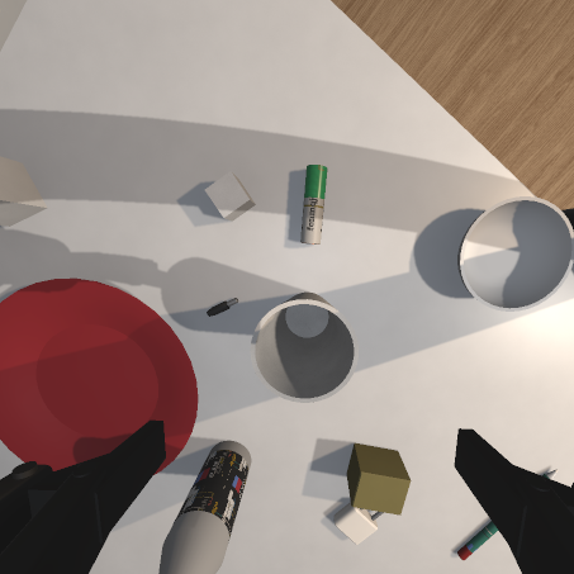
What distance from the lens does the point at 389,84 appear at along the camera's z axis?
0.26 meters

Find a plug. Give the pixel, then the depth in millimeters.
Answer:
[222,307], 282 millimeters

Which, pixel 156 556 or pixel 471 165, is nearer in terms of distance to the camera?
pixel 471 165

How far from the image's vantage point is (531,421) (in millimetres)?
276

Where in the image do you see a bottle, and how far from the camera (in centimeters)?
(204, 523), 21.2 centimeters

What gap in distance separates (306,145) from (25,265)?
291mm

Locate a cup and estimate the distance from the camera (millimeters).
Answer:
[304, 349], 257 millimeters

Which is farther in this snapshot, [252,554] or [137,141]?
[252,554]

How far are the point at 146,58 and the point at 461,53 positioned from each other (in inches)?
46.08

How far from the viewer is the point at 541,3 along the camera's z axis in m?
0.95

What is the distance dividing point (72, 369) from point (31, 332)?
0.05 meters

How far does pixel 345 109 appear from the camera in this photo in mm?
260

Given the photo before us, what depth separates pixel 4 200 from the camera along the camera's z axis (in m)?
0.26

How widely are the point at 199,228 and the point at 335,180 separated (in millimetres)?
133

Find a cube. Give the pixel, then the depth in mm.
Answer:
(229, 197), 251 mm

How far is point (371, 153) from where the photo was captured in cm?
26.2

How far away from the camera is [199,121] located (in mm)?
273

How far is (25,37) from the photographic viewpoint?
27.9 centimetres

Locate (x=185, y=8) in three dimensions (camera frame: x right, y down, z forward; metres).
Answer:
(-0.081, -0.228, 0.264)

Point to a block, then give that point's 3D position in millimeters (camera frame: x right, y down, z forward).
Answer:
(376,479), at (85, 179, 252)

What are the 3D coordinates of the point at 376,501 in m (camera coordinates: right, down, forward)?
(0.086, 0.202, 0.255)

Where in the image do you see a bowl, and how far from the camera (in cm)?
(517, 254), 25.6 cm

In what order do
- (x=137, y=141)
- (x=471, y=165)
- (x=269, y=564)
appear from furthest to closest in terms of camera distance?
(x=269, y=564)
(x=137, y=141)
(x=471, y=165)
